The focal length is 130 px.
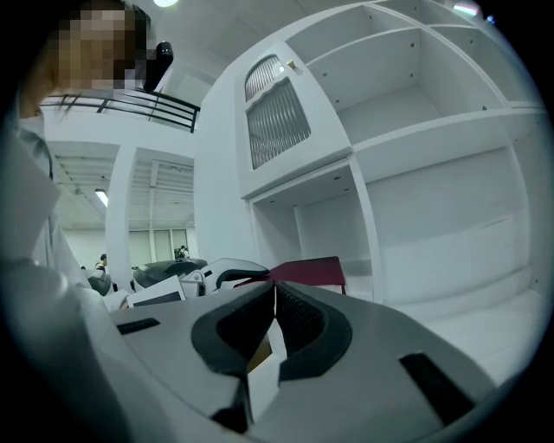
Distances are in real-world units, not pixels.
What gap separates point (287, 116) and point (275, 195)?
202 mm

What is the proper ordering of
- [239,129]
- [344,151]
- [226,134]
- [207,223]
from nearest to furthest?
[344,151] → [239,129] → [226,134] → [207,223]

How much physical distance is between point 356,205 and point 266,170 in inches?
11.96

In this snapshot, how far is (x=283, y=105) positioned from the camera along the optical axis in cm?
27.3

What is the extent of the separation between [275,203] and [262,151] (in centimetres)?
15.5

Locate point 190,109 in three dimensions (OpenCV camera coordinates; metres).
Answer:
(-1.535, -1.978, 1.673)

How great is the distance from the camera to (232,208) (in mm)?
861

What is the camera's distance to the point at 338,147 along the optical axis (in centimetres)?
19.6

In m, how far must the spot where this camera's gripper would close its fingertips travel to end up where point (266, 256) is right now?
0.252

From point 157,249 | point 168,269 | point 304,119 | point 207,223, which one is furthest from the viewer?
point 157,249

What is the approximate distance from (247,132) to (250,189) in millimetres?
190

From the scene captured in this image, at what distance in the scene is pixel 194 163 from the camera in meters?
1.550

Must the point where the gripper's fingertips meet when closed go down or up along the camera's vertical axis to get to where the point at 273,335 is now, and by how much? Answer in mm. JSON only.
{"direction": "down", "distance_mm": 295}

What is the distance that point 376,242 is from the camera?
0.178 metres

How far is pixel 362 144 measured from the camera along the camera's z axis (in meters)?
0.183

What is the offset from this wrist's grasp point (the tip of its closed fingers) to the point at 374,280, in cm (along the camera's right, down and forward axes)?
(16.9, 4.9, 6.9)

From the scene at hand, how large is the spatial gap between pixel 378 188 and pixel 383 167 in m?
0.118

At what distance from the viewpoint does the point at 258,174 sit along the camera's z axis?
1.045ft

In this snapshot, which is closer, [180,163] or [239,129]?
[239,129]

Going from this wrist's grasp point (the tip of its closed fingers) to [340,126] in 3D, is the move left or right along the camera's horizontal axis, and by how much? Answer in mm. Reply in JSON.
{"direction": "right", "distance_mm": 121}

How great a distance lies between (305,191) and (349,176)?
114 millimetres

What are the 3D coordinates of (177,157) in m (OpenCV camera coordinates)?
(-1.311, -0.826, 1.383)

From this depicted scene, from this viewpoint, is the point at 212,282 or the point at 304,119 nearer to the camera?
the point at 212,282

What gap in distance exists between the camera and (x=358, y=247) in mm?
380

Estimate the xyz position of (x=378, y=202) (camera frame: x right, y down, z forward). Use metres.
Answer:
(0.326, -0.056, 0.354)

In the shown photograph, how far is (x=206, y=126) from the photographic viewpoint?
1.354 m

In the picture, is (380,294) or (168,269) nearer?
(380,294)
